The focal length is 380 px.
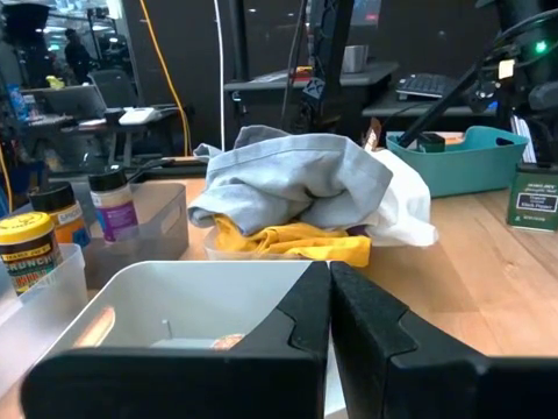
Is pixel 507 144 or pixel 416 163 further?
pixel 507 144

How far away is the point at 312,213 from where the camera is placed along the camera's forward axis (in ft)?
1.213

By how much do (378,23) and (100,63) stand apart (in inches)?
95.00

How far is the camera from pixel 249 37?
1.245 metres

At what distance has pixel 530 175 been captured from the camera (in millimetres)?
471

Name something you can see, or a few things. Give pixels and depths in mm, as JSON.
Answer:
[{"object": "teal tray", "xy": [465, 157], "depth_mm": 584}]

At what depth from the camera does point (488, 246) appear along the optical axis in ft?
1.503

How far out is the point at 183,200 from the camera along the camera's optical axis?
49.8 cm

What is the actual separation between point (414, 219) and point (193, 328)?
0.228 metres

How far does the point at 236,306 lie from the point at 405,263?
214mm

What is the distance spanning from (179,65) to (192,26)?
292mm

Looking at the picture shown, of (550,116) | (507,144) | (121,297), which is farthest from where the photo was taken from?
(507,144)

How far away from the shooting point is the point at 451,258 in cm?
43.8

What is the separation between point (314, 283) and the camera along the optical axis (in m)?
0.087

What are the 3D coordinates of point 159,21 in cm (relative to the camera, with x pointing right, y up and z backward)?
(-86.2, 135.6, -271.9)

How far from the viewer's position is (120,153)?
2965 millimetres

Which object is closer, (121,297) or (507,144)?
(121,297)

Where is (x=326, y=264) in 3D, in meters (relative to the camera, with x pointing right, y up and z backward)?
(0.013, -0.015, -0.103)
